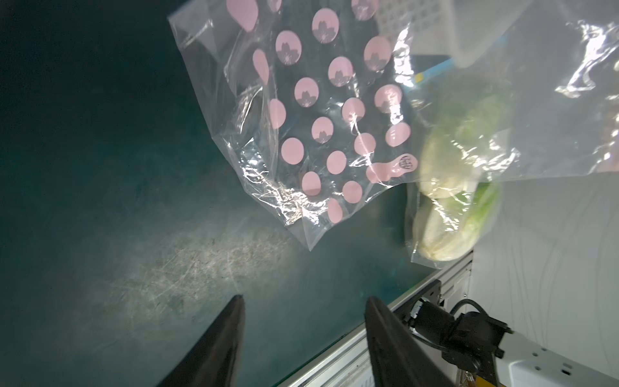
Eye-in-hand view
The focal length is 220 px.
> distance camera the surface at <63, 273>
Looks like 15.1cm.
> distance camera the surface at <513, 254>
Looks like 55.0cm.
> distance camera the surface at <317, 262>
Looks like 28.8cm.
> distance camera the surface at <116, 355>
Looks like 17.5cm.
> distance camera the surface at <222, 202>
Looks like 20.7cm.
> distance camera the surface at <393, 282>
Looks like 40.3cm.
